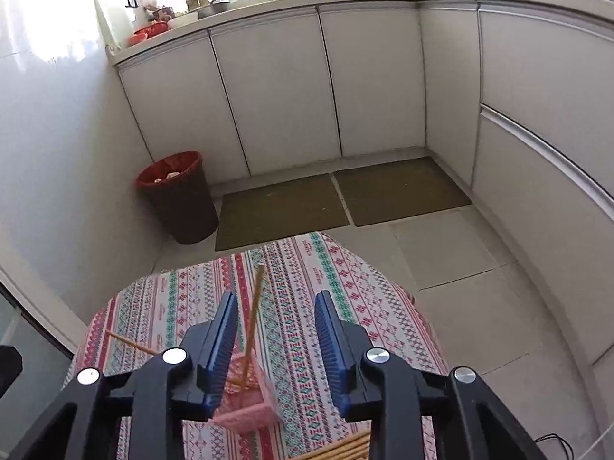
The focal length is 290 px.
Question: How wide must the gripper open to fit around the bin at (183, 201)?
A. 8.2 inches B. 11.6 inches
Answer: A

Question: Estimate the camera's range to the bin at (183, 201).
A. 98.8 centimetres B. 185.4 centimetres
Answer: A

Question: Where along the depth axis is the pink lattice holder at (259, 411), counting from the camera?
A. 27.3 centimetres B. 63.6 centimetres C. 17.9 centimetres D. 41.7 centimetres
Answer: A

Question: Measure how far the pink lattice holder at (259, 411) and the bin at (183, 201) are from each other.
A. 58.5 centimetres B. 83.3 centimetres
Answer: B

